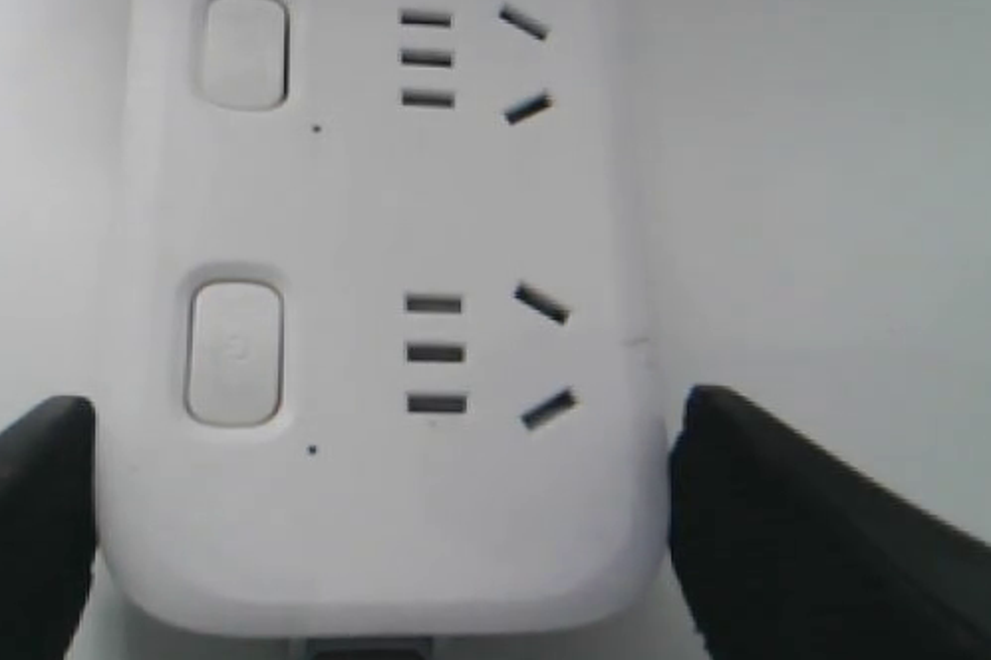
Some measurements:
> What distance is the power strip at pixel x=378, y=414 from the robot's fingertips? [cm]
1.1 cm.
